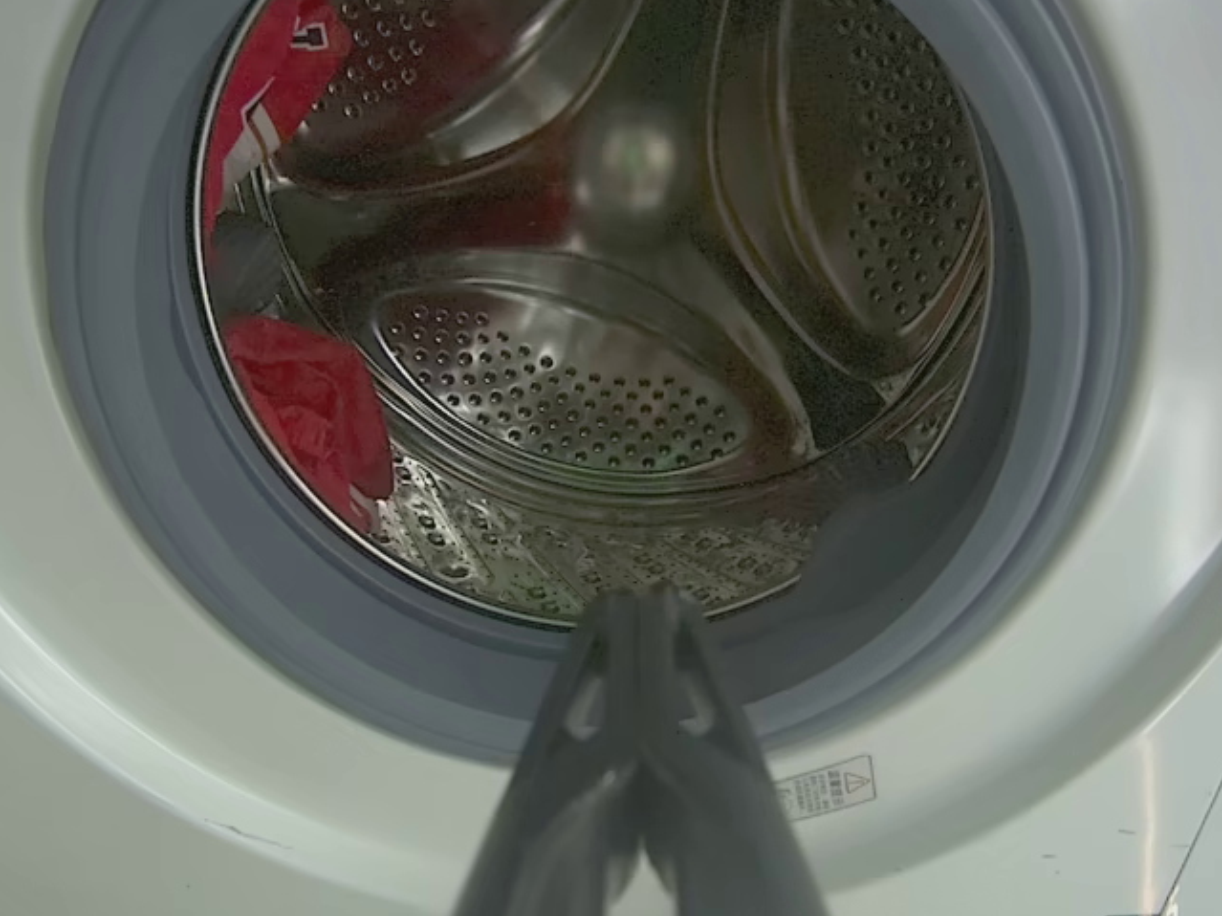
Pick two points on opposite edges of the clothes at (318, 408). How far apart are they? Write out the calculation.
Physical size: about 12.7 cm
Endpoints: (274, 319), (373, 517)
Apparent size = sqrt((373 - 274)^2 + (517 - 319)^2) = 221 px
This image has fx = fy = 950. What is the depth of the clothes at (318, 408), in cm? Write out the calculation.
Depth = focal length * physical size / apparent size = 950 * 12.7 / 221 = 54.6 cm
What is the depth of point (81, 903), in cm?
43.1
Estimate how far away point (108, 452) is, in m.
0.326
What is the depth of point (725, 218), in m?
0.646
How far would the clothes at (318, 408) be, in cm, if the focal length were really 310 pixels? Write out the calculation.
Depth = focal length * physical size / apparent size = 310 * 12.7 / 221 = 17.8 cm
